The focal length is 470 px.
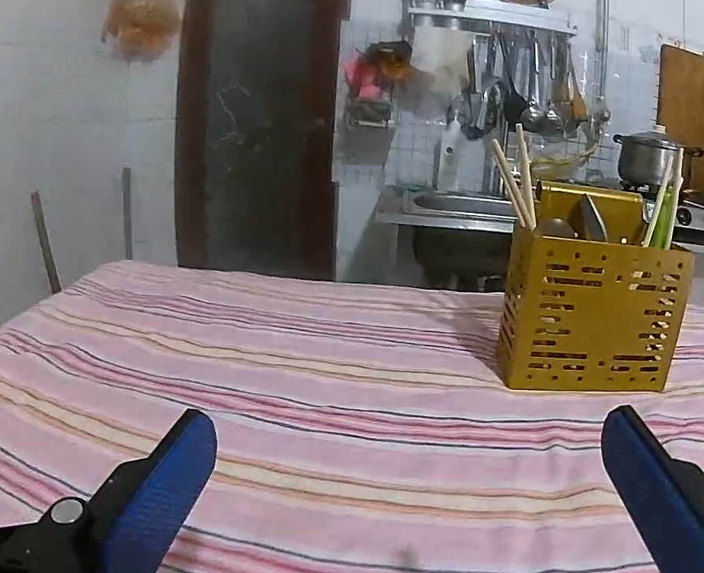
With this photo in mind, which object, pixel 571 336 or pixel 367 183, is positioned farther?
pixel 367 183

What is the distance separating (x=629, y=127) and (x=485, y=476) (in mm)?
1671

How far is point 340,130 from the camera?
160.3 centimetres

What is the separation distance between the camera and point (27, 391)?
0.30 m

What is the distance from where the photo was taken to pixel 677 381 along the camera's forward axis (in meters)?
0.35

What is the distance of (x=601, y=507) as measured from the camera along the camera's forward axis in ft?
0.73

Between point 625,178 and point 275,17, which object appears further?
point 275,17

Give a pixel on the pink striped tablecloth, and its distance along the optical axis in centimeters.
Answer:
[329, 406], 33.0 centimeters

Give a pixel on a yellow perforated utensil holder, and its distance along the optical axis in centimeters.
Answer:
(593, 319), 33.8 centimeters

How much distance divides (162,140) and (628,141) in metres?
1.66

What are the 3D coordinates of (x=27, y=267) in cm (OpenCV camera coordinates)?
(-100.4, -5.4, 119.9)

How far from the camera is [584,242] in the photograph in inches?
12.70

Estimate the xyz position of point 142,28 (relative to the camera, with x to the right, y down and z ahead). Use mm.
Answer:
(-814, -951, 1455)

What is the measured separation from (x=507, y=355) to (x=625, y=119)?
1531 mm

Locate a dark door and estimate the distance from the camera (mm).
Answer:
(261, 100), 1616 mm

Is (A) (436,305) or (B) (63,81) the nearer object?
(A) (436,305)

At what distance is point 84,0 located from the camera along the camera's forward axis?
1.21 metres

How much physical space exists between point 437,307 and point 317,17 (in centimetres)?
140.9

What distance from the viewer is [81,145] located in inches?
55.57

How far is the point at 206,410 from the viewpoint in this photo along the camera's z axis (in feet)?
1.03
